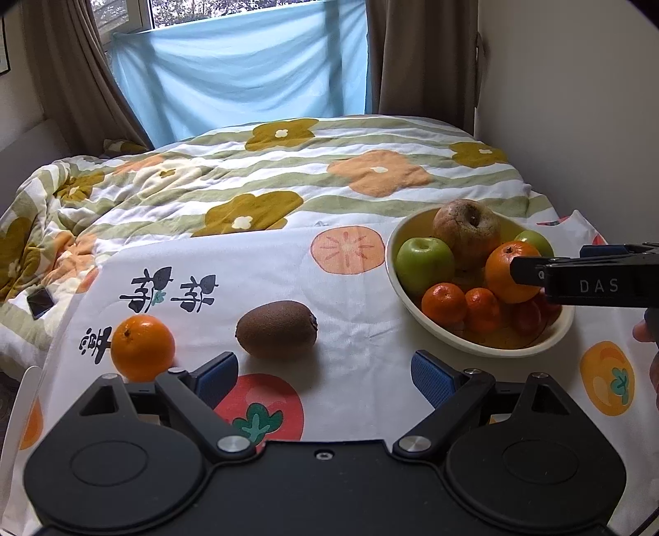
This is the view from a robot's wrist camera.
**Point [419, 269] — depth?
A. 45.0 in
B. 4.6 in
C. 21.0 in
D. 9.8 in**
D

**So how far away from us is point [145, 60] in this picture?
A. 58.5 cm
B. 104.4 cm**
B

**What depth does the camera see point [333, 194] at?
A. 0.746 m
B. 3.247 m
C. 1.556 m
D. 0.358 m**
A

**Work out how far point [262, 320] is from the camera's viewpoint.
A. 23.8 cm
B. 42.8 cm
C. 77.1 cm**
A

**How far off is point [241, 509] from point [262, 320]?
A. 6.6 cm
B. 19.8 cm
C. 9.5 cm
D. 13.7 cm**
B

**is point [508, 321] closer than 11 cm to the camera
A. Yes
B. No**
B

